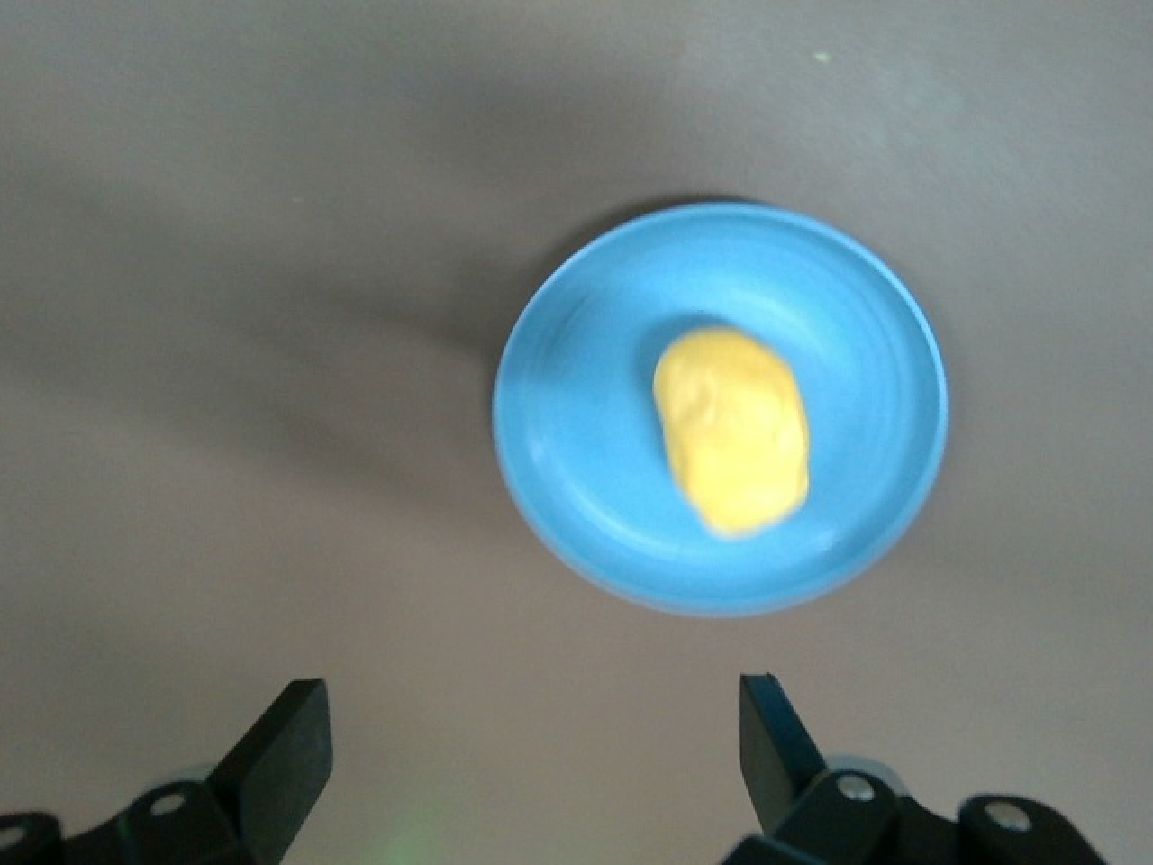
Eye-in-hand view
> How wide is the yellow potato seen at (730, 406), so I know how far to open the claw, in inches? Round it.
2 in
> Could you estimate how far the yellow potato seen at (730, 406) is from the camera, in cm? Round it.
28 cm
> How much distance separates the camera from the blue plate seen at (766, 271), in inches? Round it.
12 in
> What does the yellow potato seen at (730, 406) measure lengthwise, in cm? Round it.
9 cm
